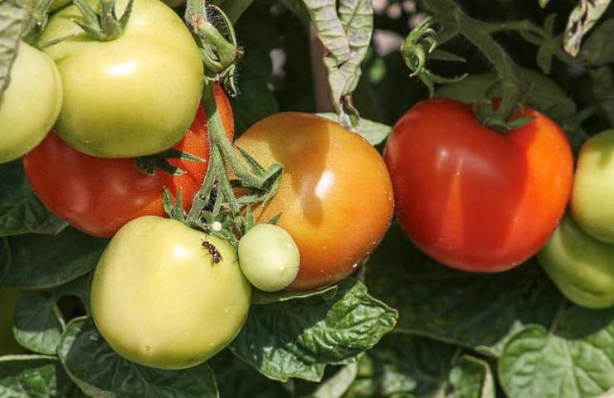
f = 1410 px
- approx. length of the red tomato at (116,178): 7 cm
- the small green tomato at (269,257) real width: 2 cm
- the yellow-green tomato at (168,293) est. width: 5 cm
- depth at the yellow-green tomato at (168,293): 48 cm
